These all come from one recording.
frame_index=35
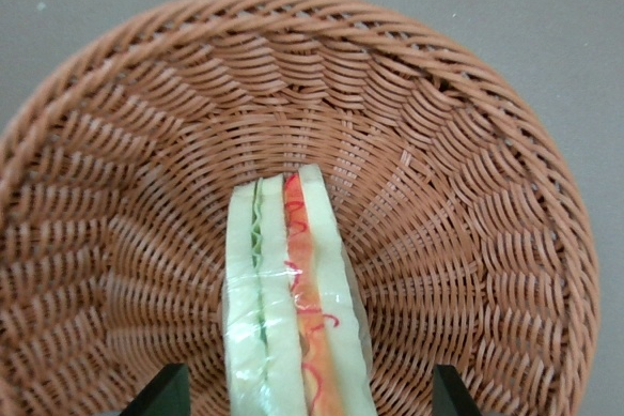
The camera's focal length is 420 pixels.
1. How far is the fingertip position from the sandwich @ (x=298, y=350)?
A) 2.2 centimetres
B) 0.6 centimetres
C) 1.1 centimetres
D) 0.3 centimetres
A)
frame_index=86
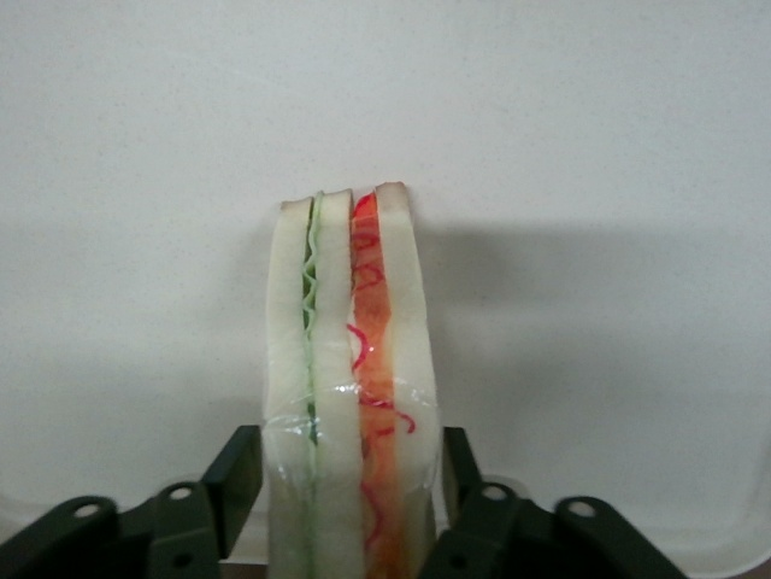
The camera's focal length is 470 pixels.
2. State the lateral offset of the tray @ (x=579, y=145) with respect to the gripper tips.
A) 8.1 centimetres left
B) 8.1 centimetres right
B)
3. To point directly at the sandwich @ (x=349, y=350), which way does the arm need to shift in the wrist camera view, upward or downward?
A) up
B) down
A)
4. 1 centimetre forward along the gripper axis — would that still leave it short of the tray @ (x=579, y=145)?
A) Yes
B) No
A)
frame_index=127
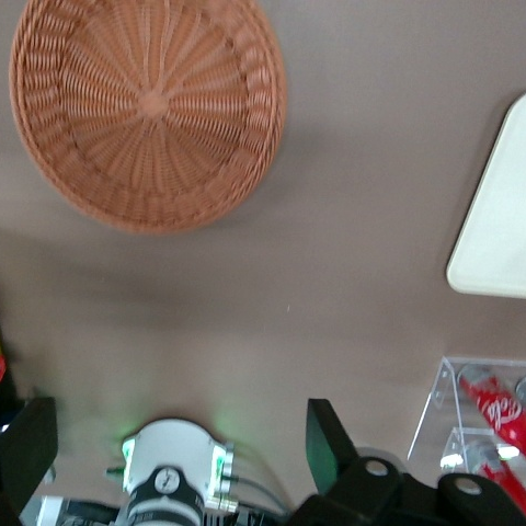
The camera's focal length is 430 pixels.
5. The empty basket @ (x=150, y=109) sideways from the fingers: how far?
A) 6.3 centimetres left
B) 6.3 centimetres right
A)
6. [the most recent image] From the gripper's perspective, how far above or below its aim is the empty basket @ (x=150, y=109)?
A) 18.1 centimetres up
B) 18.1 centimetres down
A)
